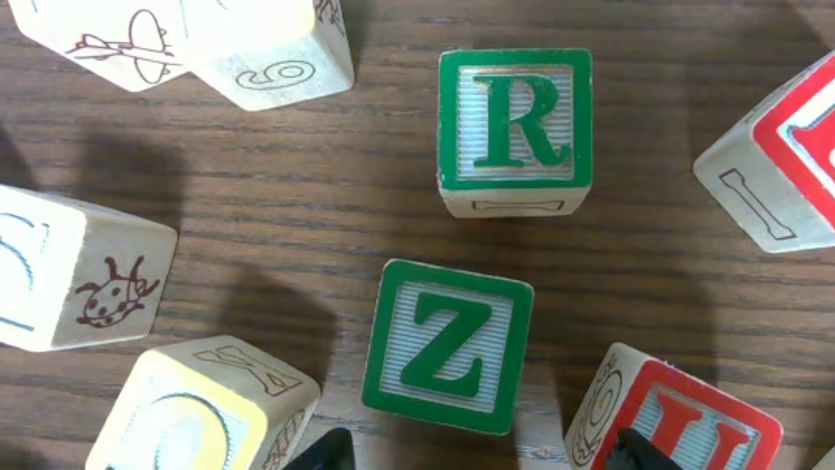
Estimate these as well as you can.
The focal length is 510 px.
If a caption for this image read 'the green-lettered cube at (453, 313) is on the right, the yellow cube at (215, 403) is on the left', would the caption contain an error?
no
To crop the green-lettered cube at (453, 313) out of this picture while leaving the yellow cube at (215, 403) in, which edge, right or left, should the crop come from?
right
